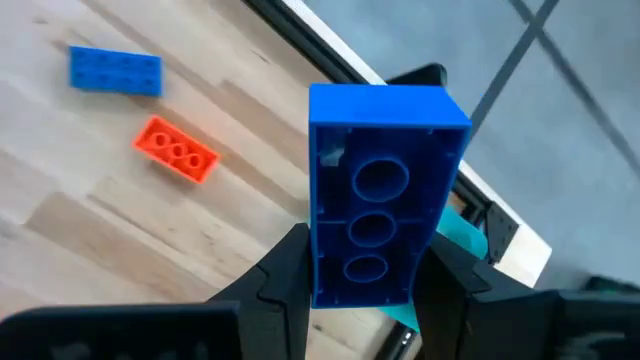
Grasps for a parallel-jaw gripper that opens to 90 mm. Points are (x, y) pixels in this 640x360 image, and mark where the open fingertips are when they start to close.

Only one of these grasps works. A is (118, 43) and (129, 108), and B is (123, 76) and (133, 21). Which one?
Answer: A

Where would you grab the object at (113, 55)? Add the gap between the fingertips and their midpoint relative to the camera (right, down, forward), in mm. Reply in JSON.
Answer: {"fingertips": [[120, 45], [120, 106]], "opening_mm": 54, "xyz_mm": [-181, -93, 283]}

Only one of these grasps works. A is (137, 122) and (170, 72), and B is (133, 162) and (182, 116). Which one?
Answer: B

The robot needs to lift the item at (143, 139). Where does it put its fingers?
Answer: [[161, 176], [195, 127]]

